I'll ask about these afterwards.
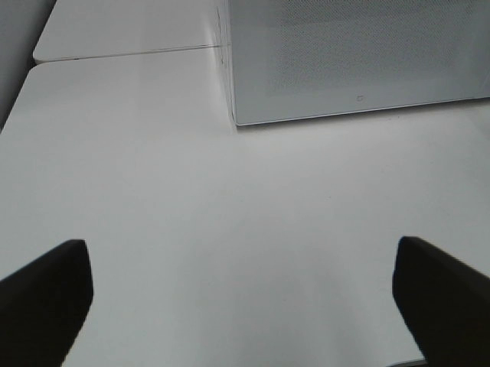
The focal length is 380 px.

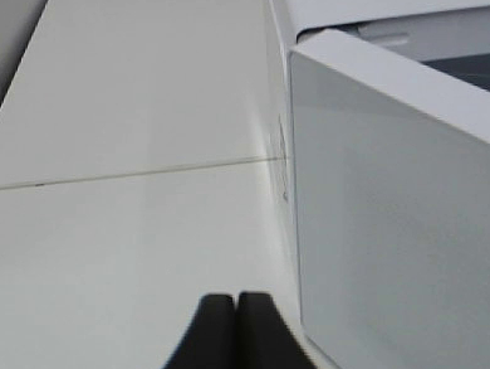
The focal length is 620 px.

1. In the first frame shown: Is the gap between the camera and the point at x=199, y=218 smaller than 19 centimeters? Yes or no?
No
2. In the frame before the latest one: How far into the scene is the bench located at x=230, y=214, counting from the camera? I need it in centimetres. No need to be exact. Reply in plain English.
The distance from the camera to the bench located at x=230, y=214 is 42 centimeters.
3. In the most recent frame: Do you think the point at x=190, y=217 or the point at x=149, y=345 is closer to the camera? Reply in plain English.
Between the point at x=190, y=217 and the point at x=149, y=345, the lens is nearest to the point at x=149, y=345.
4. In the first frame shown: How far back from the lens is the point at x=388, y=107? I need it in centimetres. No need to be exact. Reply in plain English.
The photo places the point at x=388, y=107 at a depth of 49 centimeters.
